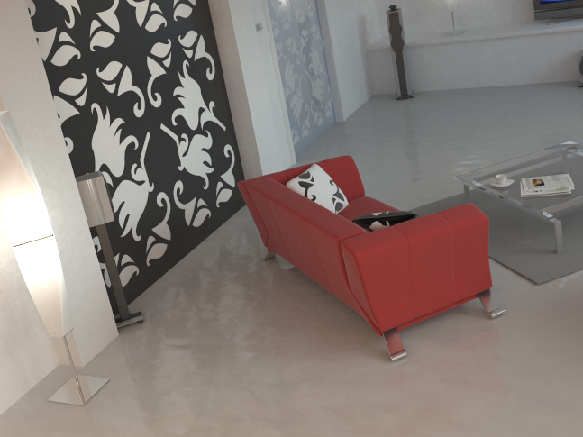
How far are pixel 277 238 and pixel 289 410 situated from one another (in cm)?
161

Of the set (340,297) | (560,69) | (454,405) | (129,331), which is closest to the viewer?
(454,405)

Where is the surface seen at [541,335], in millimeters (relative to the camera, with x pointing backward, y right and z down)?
(-4631, 1424, 667)

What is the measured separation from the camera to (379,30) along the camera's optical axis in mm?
10837

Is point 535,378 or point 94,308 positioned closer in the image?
point 535,378

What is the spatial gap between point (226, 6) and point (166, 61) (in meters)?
0.89

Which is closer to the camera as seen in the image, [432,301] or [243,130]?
[432,301]

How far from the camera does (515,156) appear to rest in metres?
7.46

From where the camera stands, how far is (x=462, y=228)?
15.4ft

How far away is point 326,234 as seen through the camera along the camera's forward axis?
4.68m

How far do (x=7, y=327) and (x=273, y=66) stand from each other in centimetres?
414

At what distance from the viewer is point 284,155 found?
8255 millimetres

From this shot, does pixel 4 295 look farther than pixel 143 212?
No

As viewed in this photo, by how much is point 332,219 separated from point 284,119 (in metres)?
3.56

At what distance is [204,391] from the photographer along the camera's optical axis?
185 inches

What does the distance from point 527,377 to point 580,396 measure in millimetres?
306

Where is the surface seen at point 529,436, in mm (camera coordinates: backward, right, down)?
(-3858, 1124, 1030)

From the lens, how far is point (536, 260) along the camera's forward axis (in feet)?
17.9

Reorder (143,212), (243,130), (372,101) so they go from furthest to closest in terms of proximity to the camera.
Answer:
(372,101) → (243,130) → (143,212)

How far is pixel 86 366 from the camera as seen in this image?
521 cm

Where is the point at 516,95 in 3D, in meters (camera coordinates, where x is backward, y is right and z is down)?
(-9.39, 2.64, -1.45)

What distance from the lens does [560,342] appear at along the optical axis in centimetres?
453

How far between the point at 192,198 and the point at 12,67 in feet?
7.72
